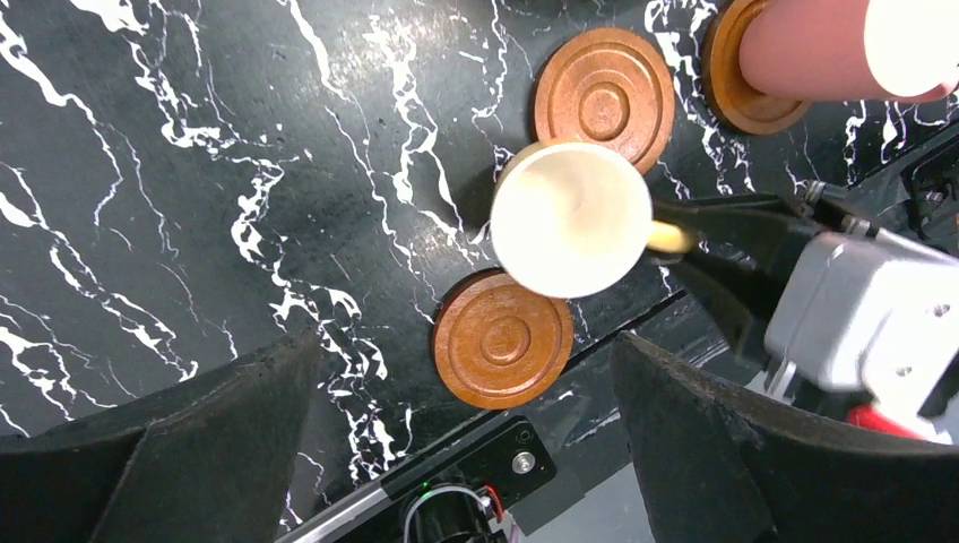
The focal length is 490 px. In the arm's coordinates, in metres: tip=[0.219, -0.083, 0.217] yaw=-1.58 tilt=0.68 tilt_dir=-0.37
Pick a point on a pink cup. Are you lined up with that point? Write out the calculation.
Pink cup: at (830, 50)
Going straight down, the gripper lands at: (387, 233)
Error right in the picture ≈ 0.253 m
Error up in the picture ≈ 0.113 m
Picture right, in the arm's axes = (cos(yaw), sin(yaw)) = (cos(-1.58), sin(-1.58)) = (-0.009, -1.000)
Picture up, in the arm's axes = (-sin(yaw), cos(yaw)) = (1.000, -0.009)
Move = error right · picture right + error up · picture up = 0.253 · (-0.009, -1.000) + 0.113 · (1.000, -0.009) = (0.111, -0.254) m
Goal = tip + move = (0.219, -0.083) + (0.111, -0.254) = (0.330, -0.337) m
Distance to move = √(0.111² + (-0.254)²) = 0.277 m
Lined up (within 0.02 m)? 0.277 ≥ 0.02, so no
